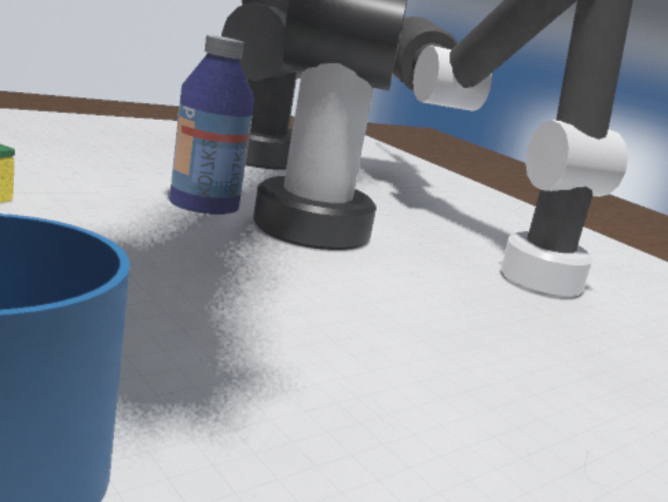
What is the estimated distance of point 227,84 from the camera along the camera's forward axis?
57.3 centimetres

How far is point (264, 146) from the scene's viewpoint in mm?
777

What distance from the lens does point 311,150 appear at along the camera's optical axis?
560 mm

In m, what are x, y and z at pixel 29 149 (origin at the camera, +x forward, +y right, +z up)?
(0.692, -0.283, 0.096)

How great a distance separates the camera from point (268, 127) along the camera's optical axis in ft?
2.599

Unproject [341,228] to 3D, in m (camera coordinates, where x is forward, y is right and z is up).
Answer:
(0.561, 0.007, 0.018)

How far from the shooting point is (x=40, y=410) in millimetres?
221

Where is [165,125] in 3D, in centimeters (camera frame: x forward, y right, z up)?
(90.8, -21.0, 15.8)

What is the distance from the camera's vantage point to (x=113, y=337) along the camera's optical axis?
0.788 feet

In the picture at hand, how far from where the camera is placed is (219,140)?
582 millimetres

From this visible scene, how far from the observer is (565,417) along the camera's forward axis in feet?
1.222

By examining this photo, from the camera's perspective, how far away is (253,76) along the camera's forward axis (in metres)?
0.762
